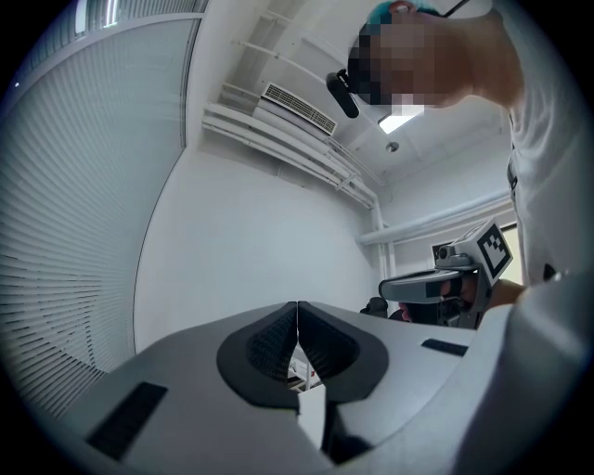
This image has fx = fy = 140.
In this picture, how far from the camera is the surface at <187, 224>?
[1] 1.774 m
[2] 1.084 m

[2]

Let me know the depth of the surface at <334, 200>.
[1] 1.569 m
[2] 2.391 m

[2]

Depth to the surface at <232, 220>, please.
[1] 0.619 m
[2] 1.352 m

[2]

Find the distance between the surface at <193, 284> and the camera.
[1] 1.635 m
[2] 2.688 m
[3] 0.995 m

[3]

how far away is the surface at <321, 183> from the camera in this shot
[1] 3.451 m
[2] 2.340 m

[2]

Please determine how far apart the surface at <187, 209> and the surface at <232, 220> are.
[1] 0.828 m
[2] 0.255 m
[3] 1.493 m
[4] 0.459 m

[4]

How far into the scene is the surface at <395, 122>, counting from the camera?
[1] 1.975 m
[2] 0.610 m
[3] 3.552 m
[4] 1.098 m

[4]

